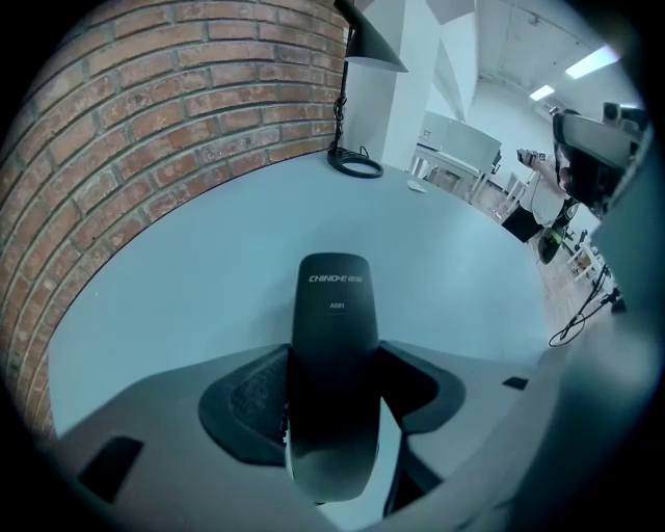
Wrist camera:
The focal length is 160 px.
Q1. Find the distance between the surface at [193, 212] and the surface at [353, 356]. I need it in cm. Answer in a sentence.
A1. The distance from the surface at [193, 212] to the surface at [353, 356] is 39.8 centimeters.

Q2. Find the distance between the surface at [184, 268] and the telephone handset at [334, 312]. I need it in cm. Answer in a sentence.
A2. The distance from the surface at [184, 268] to the telephone handset at [334, 312] is 24.6 centimeters.

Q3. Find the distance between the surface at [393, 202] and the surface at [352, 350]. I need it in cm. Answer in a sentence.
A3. The distance from the surface at [393, 202] to the surface at [352, 350] is 32.5 centimeters.

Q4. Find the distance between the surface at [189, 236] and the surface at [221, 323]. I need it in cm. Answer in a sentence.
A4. The distance from the surface at [189, 236] to the surface at [221, 323] is 19.4 centimeters.

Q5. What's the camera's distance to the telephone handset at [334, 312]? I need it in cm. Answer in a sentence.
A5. The telephone handset at [334, 312] has a depth from the camera of 8.3 centimeters.

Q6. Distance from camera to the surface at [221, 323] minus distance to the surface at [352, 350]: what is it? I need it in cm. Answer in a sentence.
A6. The distance from the camera to the surface at [221, 323] minus the distance to the surface at [352, 350] comes out to 7.3 centimeters.

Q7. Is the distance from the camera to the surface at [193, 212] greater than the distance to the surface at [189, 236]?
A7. Yes

